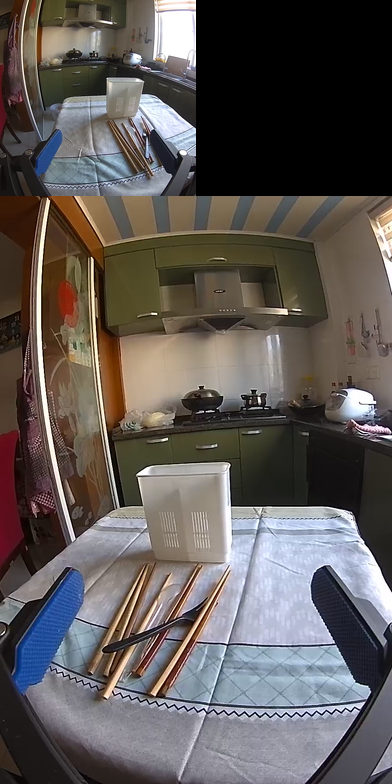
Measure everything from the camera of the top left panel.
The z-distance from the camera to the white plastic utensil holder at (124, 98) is 15.8 inches.
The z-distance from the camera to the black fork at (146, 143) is 11.5 inches.
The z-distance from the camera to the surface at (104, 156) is 10.4 inches.
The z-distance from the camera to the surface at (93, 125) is 15.4 inches.
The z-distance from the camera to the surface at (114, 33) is 90.0 inches.
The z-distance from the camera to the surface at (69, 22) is 62.2 inches.
